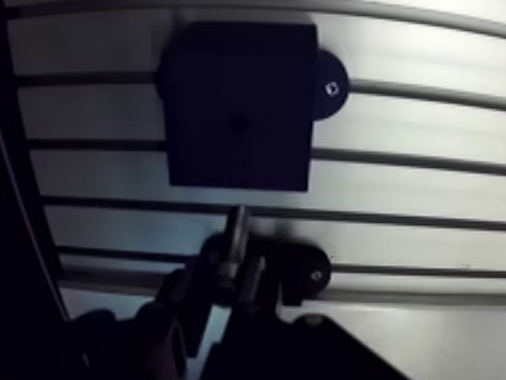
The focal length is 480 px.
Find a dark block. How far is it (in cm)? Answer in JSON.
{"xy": [236, 71], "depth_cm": 21.2}
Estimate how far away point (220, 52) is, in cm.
21.2
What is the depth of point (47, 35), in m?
0.257
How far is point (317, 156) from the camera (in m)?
0.322
